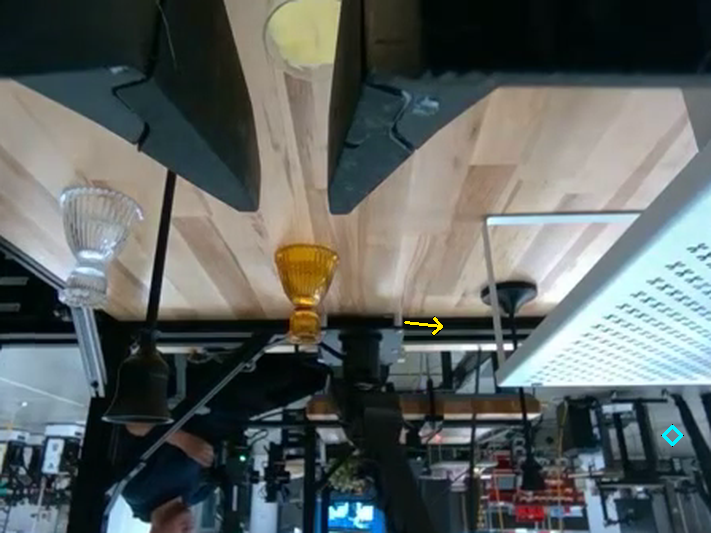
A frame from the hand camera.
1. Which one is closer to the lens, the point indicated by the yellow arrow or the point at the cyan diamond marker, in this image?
the point indicated by the yellow arrow
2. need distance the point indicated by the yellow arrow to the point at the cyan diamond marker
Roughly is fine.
about 136 in
